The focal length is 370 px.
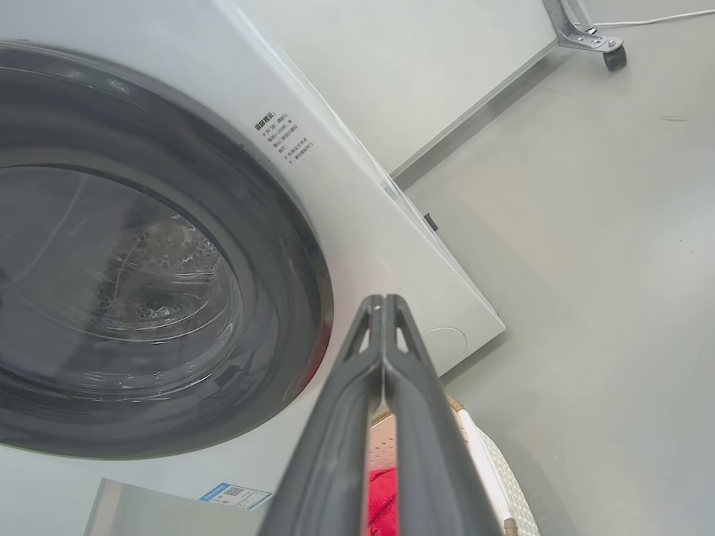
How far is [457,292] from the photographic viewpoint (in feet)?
1.622

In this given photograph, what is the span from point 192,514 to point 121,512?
425 millimetres

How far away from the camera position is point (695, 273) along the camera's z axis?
0.428m

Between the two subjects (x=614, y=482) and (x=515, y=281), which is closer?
(x=614, y=482)

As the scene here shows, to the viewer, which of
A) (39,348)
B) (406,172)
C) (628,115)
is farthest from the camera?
(406,172)

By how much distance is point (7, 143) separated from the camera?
32.1cm

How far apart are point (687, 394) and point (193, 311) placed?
589 millimetres

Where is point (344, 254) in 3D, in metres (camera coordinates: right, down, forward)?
(-0.014, -0.016, 0.431)

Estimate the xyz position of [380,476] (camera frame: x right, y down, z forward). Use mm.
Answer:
(31, 287, 487)

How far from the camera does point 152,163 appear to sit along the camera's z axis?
34.3cm

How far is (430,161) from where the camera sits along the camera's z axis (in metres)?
1.086

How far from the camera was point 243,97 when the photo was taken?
34.2cm

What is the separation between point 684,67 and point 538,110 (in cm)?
31.2

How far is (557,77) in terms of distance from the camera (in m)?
0.954

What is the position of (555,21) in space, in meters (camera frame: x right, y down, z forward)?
(0.490, -0.612, 0.896)

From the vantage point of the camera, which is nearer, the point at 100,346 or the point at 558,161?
the point at 100,346

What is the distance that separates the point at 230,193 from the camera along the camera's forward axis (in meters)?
0.364

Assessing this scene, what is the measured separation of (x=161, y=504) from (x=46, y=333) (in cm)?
82.9

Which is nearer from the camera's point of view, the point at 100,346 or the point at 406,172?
the point at 100,346

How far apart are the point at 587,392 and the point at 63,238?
0.635 m

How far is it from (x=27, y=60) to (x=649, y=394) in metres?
0.660

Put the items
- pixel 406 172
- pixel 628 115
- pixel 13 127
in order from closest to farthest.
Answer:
pixel 13 127
pixel 628 115
pixel 406 172

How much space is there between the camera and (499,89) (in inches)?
37.88
